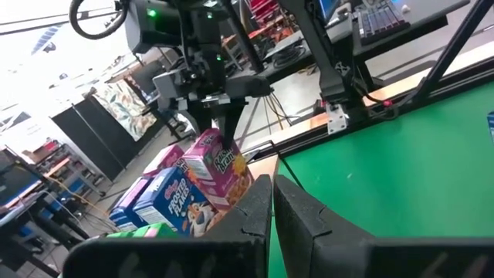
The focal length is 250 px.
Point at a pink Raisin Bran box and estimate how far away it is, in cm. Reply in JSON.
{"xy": [217, 164], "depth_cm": 36.6}
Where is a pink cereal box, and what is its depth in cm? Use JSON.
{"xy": [170, 154], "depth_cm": 45.0}
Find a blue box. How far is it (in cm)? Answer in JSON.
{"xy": [172, 204], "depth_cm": 32.8}
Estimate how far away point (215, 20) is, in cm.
36.0
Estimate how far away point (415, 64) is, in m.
2.490
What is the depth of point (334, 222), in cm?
6.4
